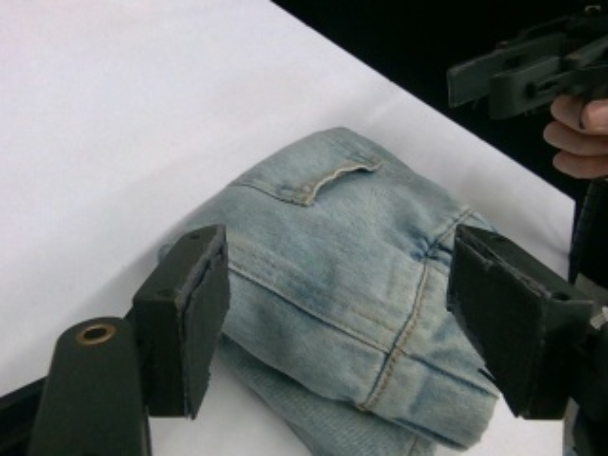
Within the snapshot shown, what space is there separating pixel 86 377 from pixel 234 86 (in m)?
0.332

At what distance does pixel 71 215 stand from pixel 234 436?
14.0 centimetres

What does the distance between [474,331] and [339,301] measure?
0.276ft

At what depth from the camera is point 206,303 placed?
0.079 metres

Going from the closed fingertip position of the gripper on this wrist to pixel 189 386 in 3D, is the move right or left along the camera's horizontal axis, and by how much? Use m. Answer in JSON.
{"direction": "left", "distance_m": 0.030}

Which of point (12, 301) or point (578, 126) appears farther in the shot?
point (578, 126)

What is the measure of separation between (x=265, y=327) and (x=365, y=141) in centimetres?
16.8

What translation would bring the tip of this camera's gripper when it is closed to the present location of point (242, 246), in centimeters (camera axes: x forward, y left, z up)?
(6.0, 3.6, -0.1)

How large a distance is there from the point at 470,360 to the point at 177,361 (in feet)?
0.468

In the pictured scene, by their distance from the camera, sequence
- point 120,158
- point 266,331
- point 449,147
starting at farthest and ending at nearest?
point 449,147
point 120,158
point 266,331

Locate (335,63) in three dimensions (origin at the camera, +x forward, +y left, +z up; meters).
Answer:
(0.454, -0.035, 0.182)

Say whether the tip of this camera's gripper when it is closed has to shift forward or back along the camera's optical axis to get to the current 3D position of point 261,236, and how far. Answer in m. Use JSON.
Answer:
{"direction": "forward", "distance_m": 0.064}

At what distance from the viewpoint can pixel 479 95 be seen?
0.269m

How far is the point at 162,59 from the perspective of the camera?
0.338 meters

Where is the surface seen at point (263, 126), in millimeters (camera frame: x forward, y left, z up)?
(332, 33, 82)

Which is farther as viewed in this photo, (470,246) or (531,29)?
(531,29)

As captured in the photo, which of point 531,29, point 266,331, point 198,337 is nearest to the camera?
point 198,337

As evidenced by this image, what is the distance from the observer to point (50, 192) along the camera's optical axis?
0.220 metres

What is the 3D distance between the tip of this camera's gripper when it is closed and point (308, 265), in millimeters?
63

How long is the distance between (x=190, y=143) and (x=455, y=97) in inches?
7.06

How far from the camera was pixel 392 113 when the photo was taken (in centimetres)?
43.1

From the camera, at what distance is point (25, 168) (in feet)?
0.735

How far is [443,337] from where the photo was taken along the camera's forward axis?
17.3 centimetres

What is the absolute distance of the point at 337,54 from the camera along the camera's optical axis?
0.474m

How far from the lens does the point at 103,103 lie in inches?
11.00

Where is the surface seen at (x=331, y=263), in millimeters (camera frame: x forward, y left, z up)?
(178, -12, -15)

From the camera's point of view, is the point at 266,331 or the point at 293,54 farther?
the point at 293,54
